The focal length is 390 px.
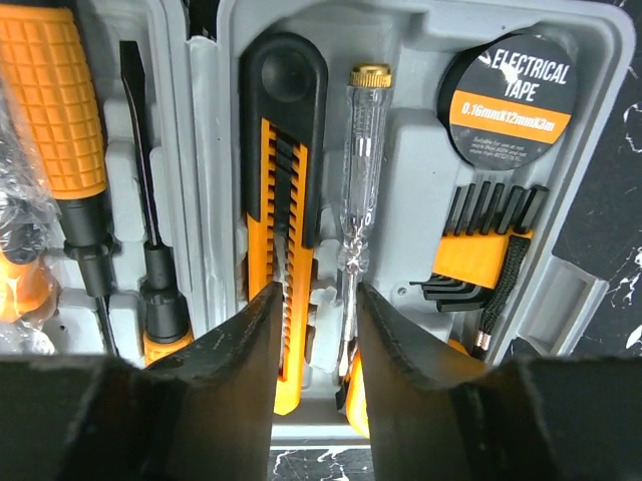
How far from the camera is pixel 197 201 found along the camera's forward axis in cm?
13.1

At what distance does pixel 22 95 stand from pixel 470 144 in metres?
0.14

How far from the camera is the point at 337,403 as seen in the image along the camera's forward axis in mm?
199

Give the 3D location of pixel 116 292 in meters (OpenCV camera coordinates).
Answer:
(-0.084, 0.019, 0.158)

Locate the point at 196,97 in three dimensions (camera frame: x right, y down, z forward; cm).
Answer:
(-3.7, -4.2, 11.2)

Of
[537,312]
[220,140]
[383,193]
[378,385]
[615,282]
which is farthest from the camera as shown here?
[615,282]

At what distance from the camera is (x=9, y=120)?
0.11m

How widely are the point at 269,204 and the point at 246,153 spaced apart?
20 mm

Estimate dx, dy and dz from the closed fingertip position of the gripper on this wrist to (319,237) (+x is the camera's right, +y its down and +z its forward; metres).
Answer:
(0.000, -0.022, 0.009)

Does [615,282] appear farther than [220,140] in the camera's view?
Yes

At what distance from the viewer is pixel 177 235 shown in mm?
136

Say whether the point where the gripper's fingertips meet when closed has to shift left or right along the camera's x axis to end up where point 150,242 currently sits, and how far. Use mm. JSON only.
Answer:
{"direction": "left", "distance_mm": 62}

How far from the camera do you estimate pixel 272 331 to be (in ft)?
0.41

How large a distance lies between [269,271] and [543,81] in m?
0.12

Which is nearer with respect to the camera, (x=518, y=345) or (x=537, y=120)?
(x=537, y=120)

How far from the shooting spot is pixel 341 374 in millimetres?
188

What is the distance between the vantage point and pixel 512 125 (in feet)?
0.44

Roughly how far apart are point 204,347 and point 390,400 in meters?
0.04

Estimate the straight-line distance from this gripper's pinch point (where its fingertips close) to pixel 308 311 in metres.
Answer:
0.02

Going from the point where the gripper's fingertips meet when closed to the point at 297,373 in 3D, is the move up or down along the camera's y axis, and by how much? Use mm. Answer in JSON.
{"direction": "down", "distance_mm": 37}

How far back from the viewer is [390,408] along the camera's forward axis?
80 millimetres

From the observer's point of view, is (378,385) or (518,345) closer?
(378,385)

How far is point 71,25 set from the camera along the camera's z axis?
10.9cm

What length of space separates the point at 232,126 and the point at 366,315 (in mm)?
71

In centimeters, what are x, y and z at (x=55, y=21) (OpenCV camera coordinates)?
(-7.2, -6.0, 10.4)

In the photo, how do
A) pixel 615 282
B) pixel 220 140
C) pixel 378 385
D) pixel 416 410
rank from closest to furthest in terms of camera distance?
1. pixel 416 410
2. pixel 378 385
3. pixel 220 140
4. pixel 615 282

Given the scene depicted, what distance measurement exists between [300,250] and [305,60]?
0.07 m
